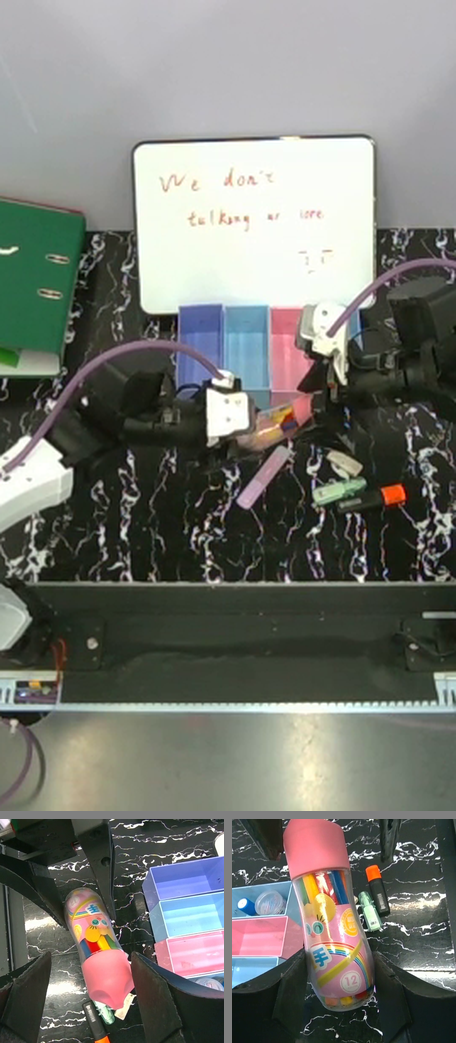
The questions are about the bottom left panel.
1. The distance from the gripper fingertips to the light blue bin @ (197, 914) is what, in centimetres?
37.0 cm
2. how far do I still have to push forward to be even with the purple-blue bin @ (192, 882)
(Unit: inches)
11.5 in
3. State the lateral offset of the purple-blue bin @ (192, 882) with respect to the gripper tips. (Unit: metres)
0.246 m to the right
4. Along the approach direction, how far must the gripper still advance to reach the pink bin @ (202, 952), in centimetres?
14.4 cm
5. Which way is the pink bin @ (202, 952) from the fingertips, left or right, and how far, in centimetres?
24.7 cm to the right
